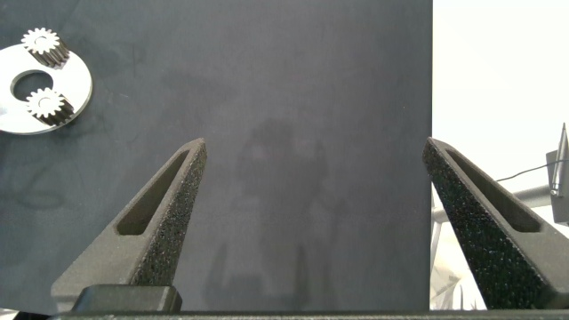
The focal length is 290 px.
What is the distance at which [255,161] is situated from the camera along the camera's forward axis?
422 millimetres

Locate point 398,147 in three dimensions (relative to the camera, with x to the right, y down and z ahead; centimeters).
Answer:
(18.2, -2.2, 47.6)

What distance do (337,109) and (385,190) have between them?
0.150 metres

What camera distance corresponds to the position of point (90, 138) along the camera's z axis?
1.271ft

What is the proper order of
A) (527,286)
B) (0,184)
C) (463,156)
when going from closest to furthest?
(527,286) < (463,156) < (0,184)

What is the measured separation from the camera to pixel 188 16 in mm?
478

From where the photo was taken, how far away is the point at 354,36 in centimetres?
53.2

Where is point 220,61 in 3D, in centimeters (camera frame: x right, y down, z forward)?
(-10.9, -15.8, 46.1)

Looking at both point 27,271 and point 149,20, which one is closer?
point 27,271

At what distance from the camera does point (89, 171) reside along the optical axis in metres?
0.375

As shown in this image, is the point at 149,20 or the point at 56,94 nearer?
the point at 56,94

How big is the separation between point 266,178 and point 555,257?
0.361 metres

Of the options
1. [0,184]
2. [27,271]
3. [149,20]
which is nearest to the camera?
[27,271]

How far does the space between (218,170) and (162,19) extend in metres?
0.273

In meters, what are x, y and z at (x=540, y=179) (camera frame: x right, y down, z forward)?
(0.611, 0.045, 0.695)

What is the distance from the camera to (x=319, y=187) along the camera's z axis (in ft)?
1.407

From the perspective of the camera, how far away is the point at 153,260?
0.076 meters

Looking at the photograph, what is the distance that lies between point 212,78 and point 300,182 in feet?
0.692

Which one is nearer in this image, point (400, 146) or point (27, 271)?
point (27, 271)

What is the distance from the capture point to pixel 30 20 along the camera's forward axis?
1.395 ft

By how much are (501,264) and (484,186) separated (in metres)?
0.028

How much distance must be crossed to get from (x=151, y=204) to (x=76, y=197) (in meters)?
0.356

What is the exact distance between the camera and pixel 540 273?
0.065m
